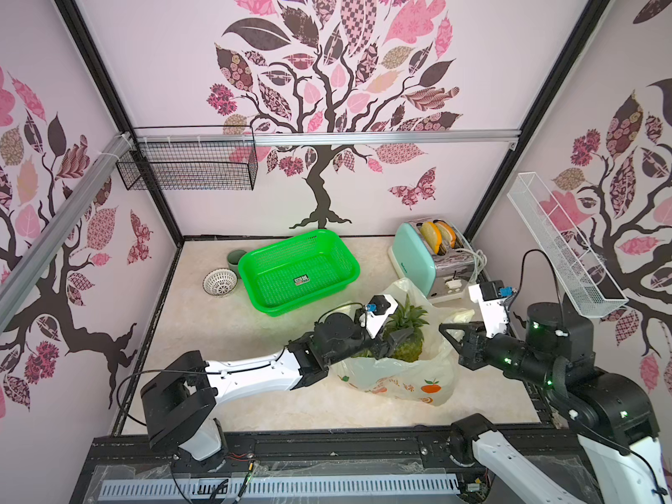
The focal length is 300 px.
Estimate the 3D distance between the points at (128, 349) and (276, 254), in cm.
55.8
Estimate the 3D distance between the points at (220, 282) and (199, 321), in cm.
15.1
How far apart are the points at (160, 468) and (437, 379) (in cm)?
68.6
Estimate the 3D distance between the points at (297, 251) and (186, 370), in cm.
72.8
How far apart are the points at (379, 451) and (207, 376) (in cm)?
54.1
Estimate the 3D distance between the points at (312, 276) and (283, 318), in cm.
19.2
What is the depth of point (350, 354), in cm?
62.3
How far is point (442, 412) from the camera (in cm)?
81.6
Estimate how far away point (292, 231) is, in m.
1.247
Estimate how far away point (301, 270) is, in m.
1.125
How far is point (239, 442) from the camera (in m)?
0.764
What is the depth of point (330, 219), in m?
1.227
